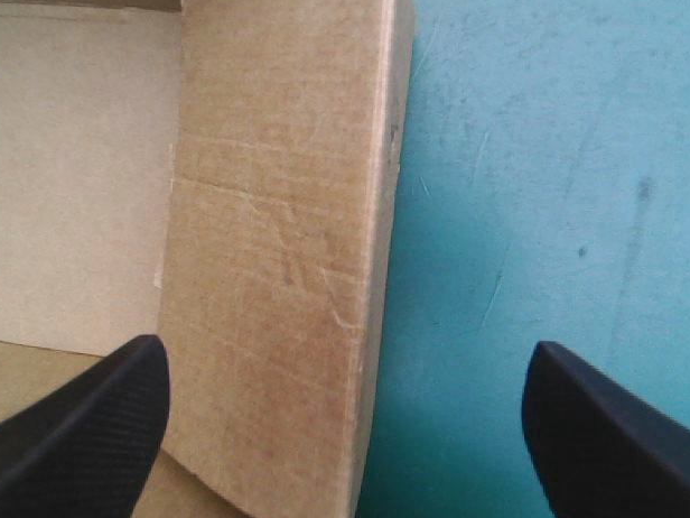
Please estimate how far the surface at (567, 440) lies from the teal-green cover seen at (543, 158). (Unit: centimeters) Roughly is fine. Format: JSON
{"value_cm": 17}
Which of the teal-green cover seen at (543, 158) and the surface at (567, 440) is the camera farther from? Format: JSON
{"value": "teal-green cover seen at (543, 158)"}
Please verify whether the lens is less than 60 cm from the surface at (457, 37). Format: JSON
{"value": true}
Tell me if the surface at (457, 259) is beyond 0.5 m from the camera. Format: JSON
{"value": false}
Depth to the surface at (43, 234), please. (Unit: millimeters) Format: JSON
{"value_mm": 288}
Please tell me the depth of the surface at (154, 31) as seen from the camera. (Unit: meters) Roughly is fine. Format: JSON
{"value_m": 0.27}
